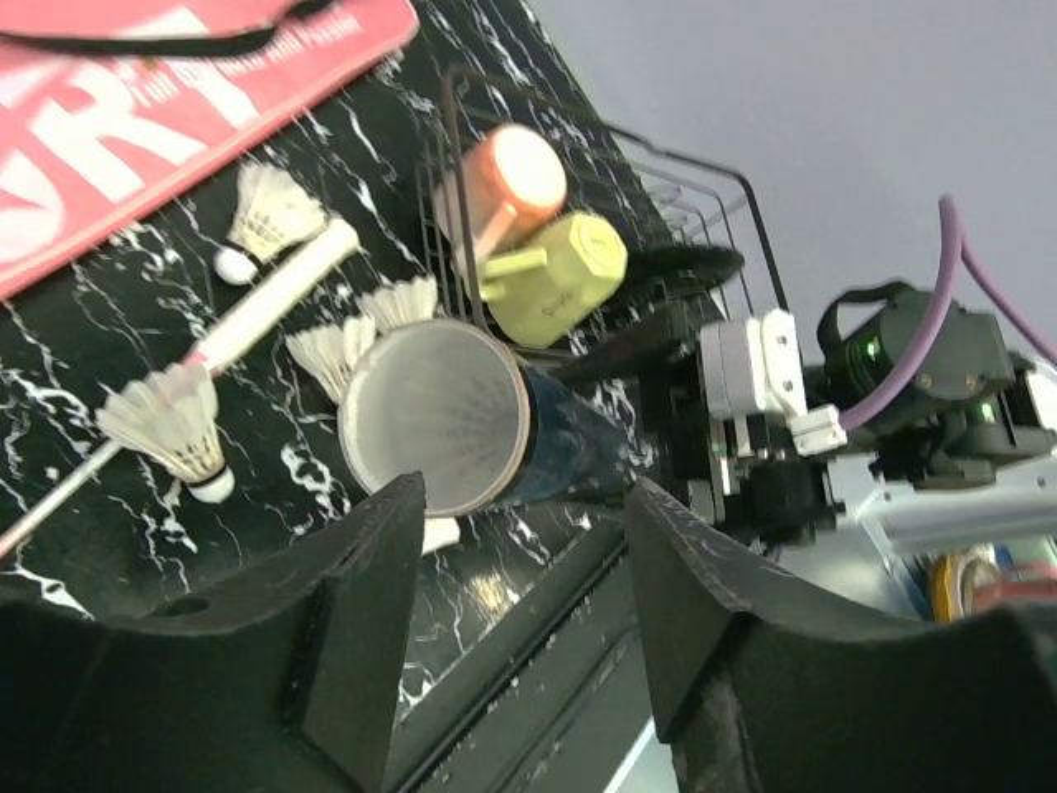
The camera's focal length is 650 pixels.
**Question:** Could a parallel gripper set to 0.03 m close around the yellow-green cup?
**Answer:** No.

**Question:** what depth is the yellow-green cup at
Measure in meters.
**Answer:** 0.515

